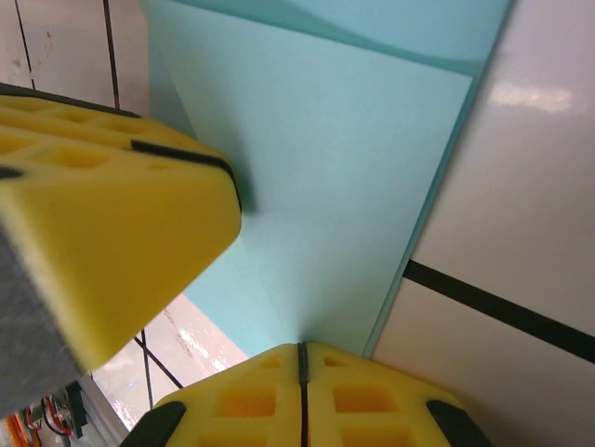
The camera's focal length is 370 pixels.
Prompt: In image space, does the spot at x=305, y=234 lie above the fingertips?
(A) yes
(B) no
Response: A

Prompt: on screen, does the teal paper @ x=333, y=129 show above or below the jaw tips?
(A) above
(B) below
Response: A

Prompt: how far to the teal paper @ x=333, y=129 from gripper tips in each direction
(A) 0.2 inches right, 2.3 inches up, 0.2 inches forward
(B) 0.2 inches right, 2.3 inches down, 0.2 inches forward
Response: A

